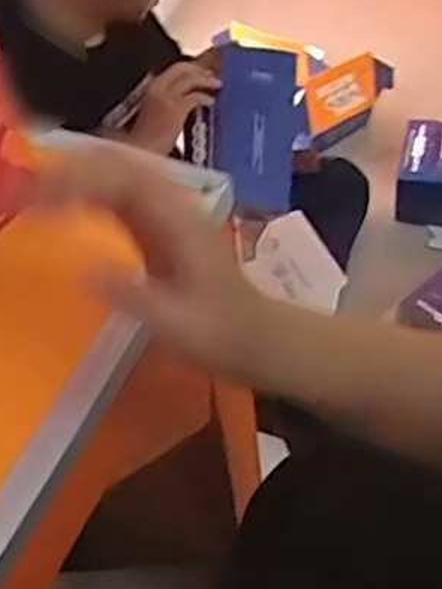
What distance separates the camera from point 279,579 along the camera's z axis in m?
0.622

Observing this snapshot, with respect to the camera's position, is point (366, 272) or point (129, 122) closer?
point (129, 122)

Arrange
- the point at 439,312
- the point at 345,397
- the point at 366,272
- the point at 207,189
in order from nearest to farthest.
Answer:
the point at 345,397 → the point at 207,189 → the point at 439,312 → the point at 366,272

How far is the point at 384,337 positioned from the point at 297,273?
97.9 centimetres

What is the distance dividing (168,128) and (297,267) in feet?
1.016

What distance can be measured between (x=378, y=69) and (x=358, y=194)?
1.050ft

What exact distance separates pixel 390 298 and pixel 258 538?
1122 millimetres

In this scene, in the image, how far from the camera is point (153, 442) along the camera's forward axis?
49.7 cm

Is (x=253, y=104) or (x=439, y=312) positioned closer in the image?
(x=253, y=104)

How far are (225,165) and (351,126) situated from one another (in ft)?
2.066

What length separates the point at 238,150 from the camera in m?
1.219

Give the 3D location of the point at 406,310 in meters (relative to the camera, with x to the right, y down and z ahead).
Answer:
(0.298, 0.026, 1.341)

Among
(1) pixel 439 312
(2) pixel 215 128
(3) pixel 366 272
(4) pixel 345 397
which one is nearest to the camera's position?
(4) pixel 345 397

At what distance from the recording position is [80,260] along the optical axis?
0.432m

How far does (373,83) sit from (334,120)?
4.54 inches

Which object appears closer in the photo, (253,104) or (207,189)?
(207,189)

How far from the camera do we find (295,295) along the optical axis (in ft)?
4.382

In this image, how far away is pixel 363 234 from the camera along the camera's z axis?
166.1 centimetres

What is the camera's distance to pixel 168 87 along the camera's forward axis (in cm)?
118.9

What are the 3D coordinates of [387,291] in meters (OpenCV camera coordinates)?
(0.333, -0.006, 1.680)

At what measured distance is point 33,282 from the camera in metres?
0.434

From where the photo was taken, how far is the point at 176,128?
123.7 centimetres

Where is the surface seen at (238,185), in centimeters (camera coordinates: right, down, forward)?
(2.8, -15.8, 124.6)
